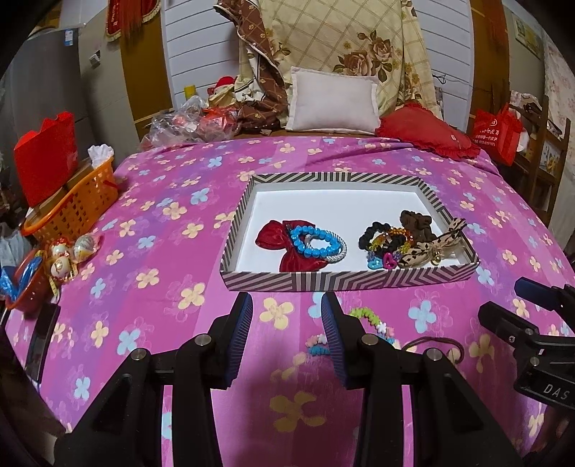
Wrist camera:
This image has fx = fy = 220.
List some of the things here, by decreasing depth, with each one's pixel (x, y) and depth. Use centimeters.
- white pillow: [321, 101]; 78.3 cm
- red pillow: [415, 124]; 62.4 cm
- red velvet bow: [274, 235]; 29.2 cm
- colorful beaded bracelet: [302, 237]; 28.3 cm
- brown scrunchie: [418, 224]; 27.9 cm
- colorful beaded bracelet: [385, 244]; 26.0 cm
- leopard print hair bow: [433, 251]; 24.7 cm
- striped shallow box: [319, 280]; 22.1 cm
- colorful beaded bracelet: [386, 332]; 18.8 cm

